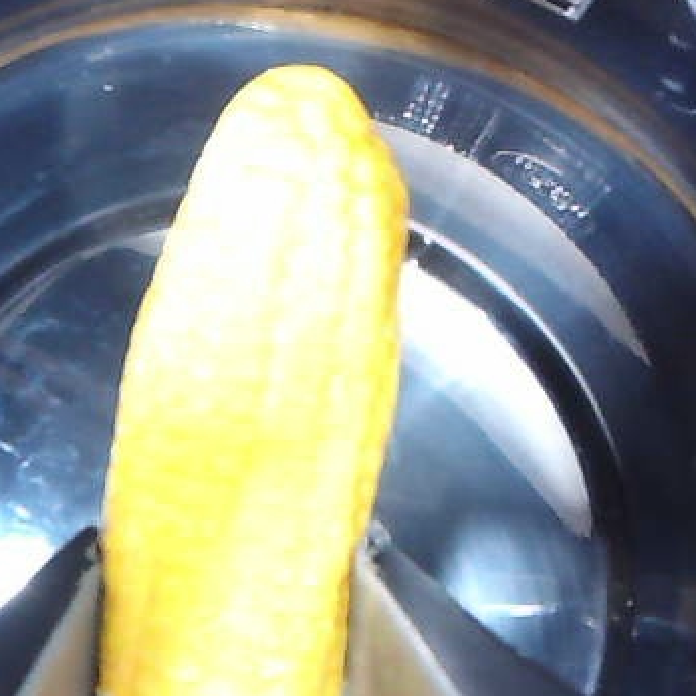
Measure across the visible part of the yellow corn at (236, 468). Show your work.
Physical span ≈ 3.3 cm
Opposite edges: (113, 451), (373, 489)
Span in the image = √((373 − 113)² + (489 − 451)²) = 263 px
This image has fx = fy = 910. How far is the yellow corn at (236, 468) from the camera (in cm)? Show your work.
Distance from the camera = focal length × physical span ÷ span in the image = 910 × 3.3 ÷ 263 = 11.4 cm
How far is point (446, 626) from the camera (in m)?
0.101
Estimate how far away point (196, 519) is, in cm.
11.0
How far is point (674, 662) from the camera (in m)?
0.165
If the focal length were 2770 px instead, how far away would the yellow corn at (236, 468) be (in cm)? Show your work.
Distance from the camera = focal length × physical span ÷ span in the image = 2770 × 3.3 ÷ 263 = 34.8 cm
